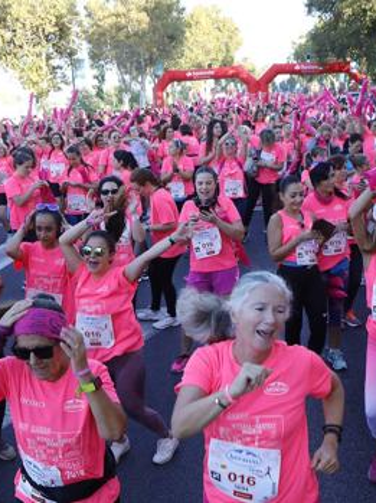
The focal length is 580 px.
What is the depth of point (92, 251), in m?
3.79
